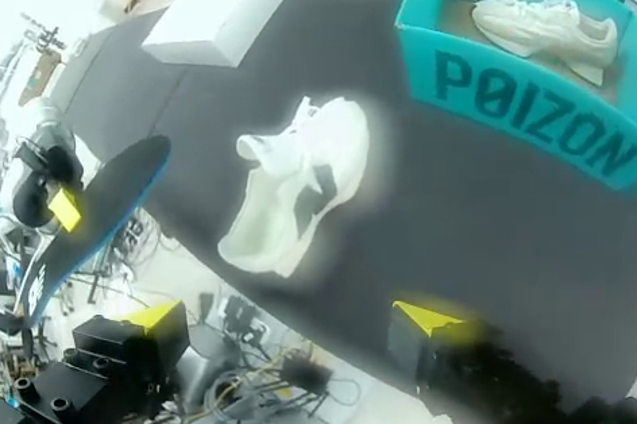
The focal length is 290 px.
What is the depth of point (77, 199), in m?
0.23
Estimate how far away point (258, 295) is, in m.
0.45
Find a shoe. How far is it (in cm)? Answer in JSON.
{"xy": [308, 166], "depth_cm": 36.0}
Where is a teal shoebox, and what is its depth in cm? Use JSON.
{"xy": [479, 85], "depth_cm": 27.7}
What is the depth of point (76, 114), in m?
1.14
